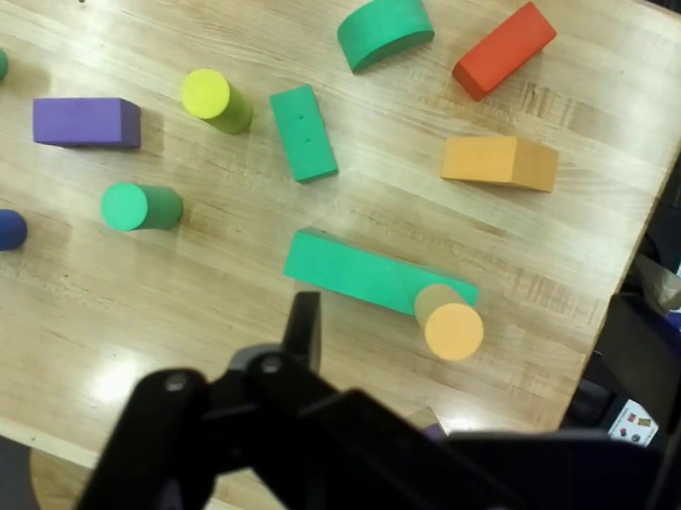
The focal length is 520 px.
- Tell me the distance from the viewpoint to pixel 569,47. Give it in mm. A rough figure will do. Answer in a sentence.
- Pixel 569,47 lies at roughly 451 mm from the camera.
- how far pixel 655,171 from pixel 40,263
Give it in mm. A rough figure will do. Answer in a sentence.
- The distance separating pixel 655,171 and pixel 40,263 is roughly 571 mm.
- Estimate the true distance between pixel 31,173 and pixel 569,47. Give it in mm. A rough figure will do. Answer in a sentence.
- The vector from pixel 31,173 to pixel 569,47 has a length of 501 mm.
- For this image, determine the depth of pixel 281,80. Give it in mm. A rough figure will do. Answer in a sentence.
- Looking through the camera, pixel 281,80 is about 473 mm away.
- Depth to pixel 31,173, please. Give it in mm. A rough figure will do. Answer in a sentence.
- By my estimate, pixel 31,173 is 496 mm from the camera.
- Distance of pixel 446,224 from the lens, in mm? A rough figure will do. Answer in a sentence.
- Along the camera's viewing axis, pixel 446,224 is 473 mm out.
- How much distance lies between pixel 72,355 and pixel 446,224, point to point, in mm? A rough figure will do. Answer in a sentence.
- A straight line from pixel 72,355 to pixel 446,224 would be 371 mm long.
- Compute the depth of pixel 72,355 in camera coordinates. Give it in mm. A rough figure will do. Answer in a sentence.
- Measured from the camera, pixel 72,355 is 505 mm away.
